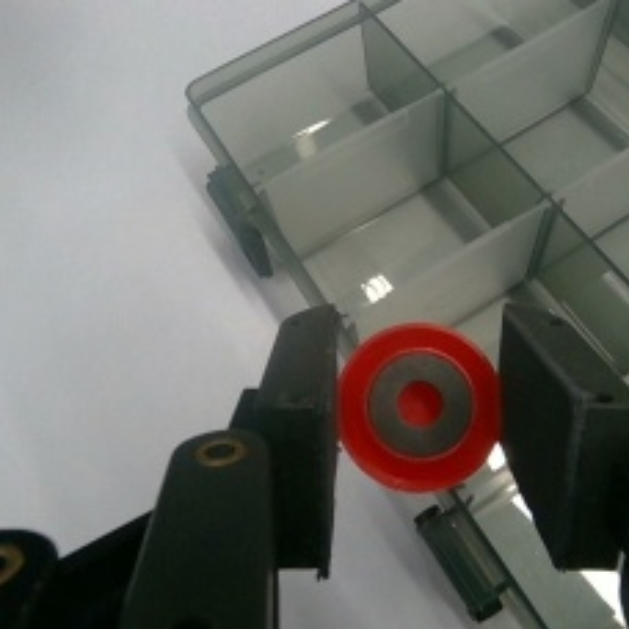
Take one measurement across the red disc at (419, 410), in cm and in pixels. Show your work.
True span ≈ 2.4 cm
Edge pixels: (419, 324), (419, 489)
Span in the image = 489 - 324 = 165 px
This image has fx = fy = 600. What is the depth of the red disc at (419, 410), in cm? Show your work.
Depth = focal length · true span / span in the image = 600 · 2.4 / 165 = 8.7 cm
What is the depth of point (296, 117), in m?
0.21
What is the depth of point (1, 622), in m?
0.05
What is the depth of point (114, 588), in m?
0.06
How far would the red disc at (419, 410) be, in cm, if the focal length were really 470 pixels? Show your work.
Depth = focal length · true span / span in the image = 470 · 2.4 / 165 = 6.8 cm
